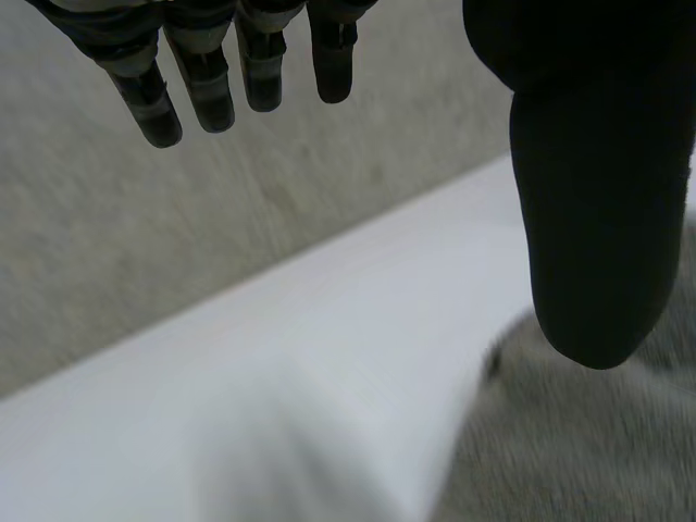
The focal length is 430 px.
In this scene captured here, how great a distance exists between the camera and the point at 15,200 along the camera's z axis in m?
0.51

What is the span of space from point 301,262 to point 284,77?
0.28 meters

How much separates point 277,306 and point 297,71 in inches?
13.84

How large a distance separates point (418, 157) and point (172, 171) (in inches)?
16.47

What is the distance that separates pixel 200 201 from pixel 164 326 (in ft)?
0.61

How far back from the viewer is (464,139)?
81.5 centimetres

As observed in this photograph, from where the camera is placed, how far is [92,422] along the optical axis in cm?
44.0

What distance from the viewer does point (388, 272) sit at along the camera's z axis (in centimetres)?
56.2

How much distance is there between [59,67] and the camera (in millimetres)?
500

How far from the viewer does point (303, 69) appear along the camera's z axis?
0.64m

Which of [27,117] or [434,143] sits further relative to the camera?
[434,143]

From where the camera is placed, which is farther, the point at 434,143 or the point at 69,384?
the point at 434,143

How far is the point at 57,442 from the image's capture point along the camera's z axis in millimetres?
427

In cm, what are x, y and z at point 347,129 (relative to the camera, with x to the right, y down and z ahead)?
(-0.3, -21.9, 69.4)

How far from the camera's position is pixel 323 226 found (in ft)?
2.34

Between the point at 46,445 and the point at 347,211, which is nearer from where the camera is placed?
the point at 46,445

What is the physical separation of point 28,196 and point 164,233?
16.0 cm

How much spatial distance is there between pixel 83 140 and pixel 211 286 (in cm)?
25.4

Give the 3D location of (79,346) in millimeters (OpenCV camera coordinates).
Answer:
(-368, 112, 579)

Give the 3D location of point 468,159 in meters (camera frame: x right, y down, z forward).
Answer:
(0.232, -0.205, 0.829)

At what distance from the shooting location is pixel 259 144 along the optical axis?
632 mm
